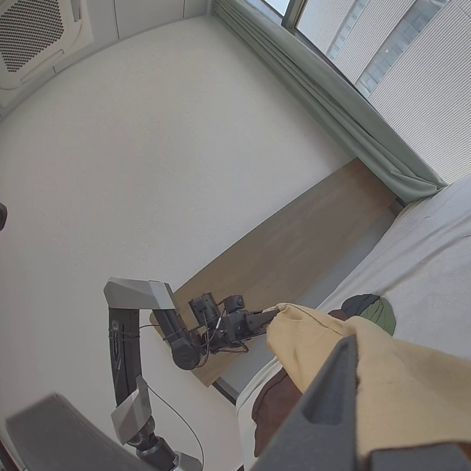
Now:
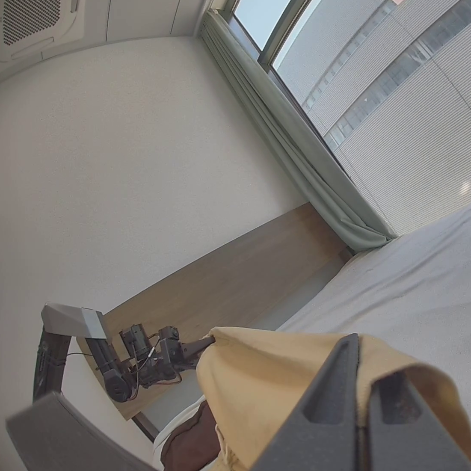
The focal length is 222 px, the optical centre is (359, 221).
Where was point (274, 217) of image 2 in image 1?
[324, 176]
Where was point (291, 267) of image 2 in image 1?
[348, 222]
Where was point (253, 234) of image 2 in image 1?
[308, 195]
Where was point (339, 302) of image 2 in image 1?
[404, 248]
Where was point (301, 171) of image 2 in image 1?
[345, 128]
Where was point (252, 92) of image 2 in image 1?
[283, 57]
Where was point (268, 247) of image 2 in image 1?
[324, 206]
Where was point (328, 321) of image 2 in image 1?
[398, 266]
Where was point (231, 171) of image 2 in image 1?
[276, 137]
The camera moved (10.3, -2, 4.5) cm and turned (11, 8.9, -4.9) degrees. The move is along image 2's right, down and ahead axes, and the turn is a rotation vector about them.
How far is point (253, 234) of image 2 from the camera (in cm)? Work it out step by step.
In image 1: (308, 195)
Lens distortion: too large to triangulate
Depth ≈ 112.8 cm
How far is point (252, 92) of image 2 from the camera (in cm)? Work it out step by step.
In image 1: (283, 57)
Lens distortion: too large to triangulate
Depth ≈ 132.3 cm
